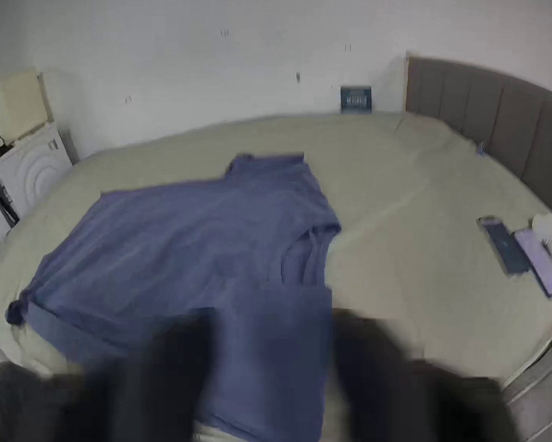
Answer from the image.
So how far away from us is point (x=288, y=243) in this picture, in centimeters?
34.3

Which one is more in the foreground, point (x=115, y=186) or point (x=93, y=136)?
point (x=115, y=186)

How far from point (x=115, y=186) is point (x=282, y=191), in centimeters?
57.1

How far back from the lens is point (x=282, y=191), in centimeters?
44.2

